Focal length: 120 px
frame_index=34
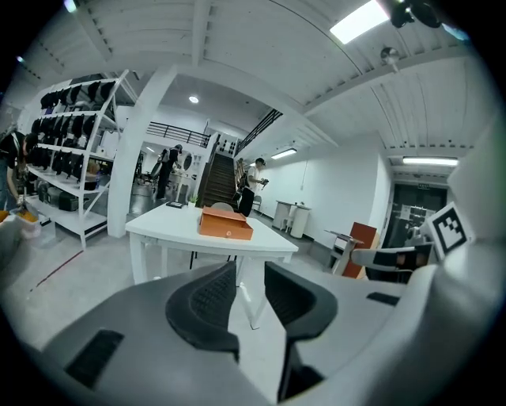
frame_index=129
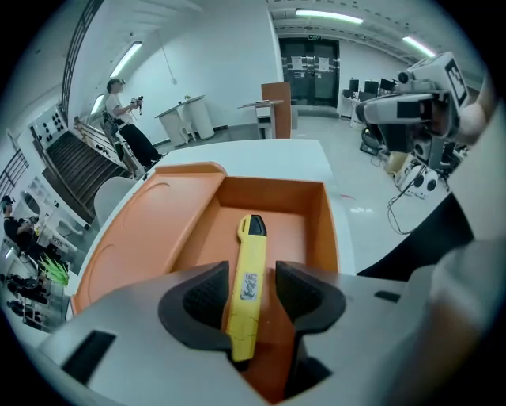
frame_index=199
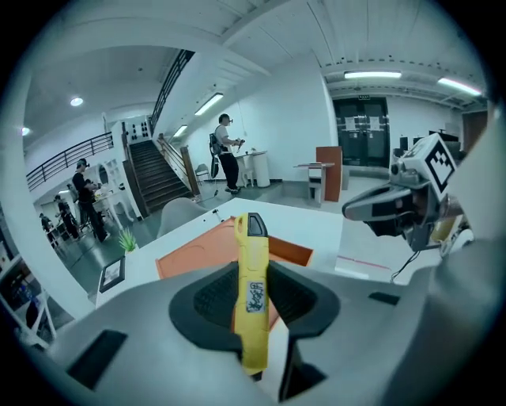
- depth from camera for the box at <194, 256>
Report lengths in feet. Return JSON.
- {"estimate_ft": 0.8}
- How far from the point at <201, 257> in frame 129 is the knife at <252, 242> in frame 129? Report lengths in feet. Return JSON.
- {"estimate_ft": 0.2}
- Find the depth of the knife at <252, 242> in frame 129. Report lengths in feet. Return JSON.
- {"estimate_ft": 0.4}
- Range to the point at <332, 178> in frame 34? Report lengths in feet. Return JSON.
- {"estimate_ft": 8.5}
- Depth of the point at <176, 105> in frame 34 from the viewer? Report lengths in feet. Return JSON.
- {"estimate_ft": 17.7}
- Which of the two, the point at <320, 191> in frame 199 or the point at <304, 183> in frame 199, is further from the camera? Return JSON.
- {"estimate": "point at <304, 183> in frame 199"}
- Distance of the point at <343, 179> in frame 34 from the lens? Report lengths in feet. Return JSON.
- {"estimate_ft": 7.6}
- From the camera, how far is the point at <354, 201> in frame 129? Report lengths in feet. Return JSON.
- {"estimate_ft": 3.9}
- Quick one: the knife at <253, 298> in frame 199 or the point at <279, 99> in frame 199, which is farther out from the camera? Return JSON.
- {"estimate": "point at <279, 99> in frame 199"}
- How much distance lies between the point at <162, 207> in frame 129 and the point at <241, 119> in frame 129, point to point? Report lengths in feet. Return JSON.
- {"estimate_ft": 8.7}
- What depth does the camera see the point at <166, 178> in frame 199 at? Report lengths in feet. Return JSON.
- {"estimate_ft": 11.1}
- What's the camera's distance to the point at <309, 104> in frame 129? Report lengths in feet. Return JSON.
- {"estimate_ft": 10.3}
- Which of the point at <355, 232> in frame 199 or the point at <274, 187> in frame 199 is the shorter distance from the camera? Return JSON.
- {"estimate": "point at <355, 232> in frame 199"}
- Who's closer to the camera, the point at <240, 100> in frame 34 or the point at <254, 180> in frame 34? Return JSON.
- {"estimate": "point at <254, 180> in frame 34"}
